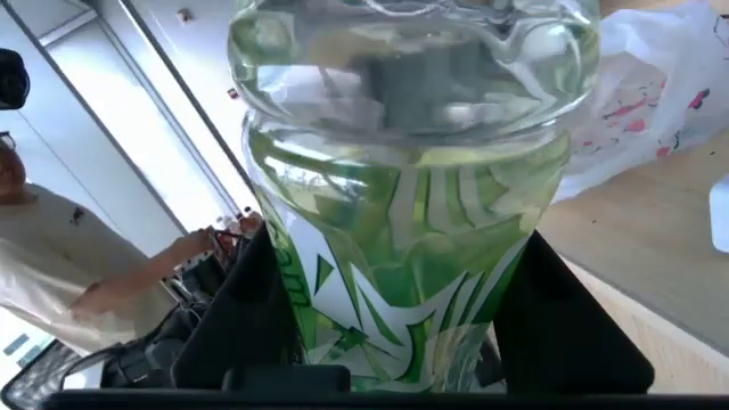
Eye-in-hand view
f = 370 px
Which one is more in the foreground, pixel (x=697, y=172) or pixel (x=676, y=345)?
Comparing pixel (x=697, y=172) and pixel (x=676, y=345), the smaller distance from the camera belongs to pixel (x=676, y=345).
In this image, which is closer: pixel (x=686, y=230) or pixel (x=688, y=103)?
Comparing how far pixel (x=686, y=230) and pixel (x=688, y=103) are from the camera, the nearer is pixel (x=686, y=230).
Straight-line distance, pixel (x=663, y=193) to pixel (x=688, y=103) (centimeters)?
The segment joining pixel (x=663, y=193) and pixel (x=688, y=103) has a length of 13.0 cm.
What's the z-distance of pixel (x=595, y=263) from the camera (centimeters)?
Measured from the camera, pixel (x=595, y=263) is 33.1 cm away.
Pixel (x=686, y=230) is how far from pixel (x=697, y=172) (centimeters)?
Measured in 3D, the distance from pixel (x=697, y=172) to pixel (x=686, y=230) is 8.4 cm.
